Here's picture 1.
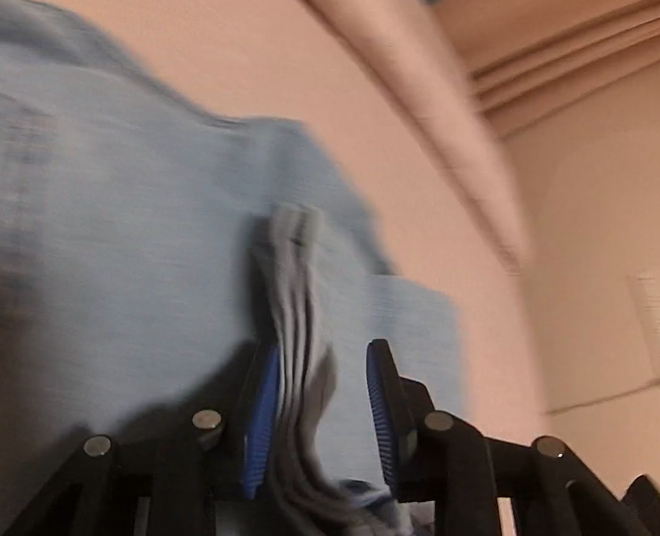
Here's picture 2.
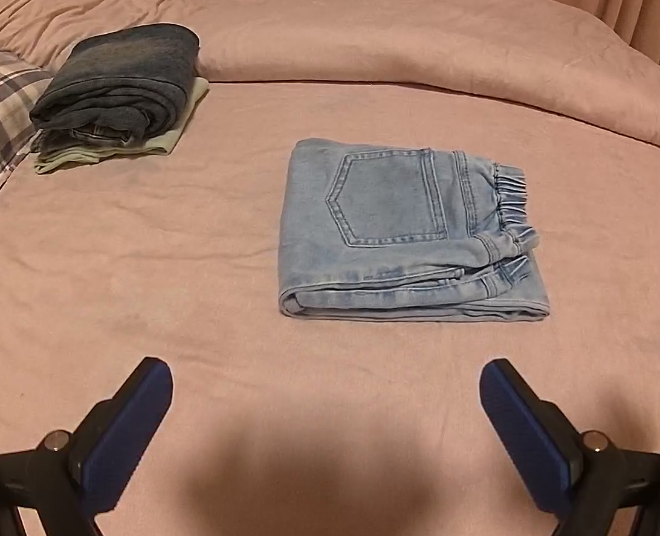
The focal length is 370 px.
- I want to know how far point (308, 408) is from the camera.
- around 9.5 inches
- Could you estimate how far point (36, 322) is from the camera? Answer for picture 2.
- around 10.5 inches
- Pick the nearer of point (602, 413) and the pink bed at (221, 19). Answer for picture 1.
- the pink bed at (221, 19)
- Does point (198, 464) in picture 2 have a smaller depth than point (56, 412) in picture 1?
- nope
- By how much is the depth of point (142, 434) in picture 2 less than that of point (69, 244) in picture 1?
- 1.0 inches
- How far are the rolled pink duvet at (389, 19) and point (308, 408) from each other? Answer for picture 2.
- around 24.4 inches
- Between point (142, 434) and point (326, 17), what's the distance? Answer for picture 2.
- around 25.9 inches
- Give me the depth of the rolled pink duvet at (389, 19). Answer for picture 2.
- around 21.3 inches
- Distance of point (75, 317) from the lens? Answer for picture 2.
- around 10.9 inches
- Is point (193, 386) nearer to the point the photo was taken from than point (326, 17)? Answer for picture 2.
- yep
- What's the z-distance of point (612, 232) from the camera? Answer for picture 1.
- around 45.4 inches
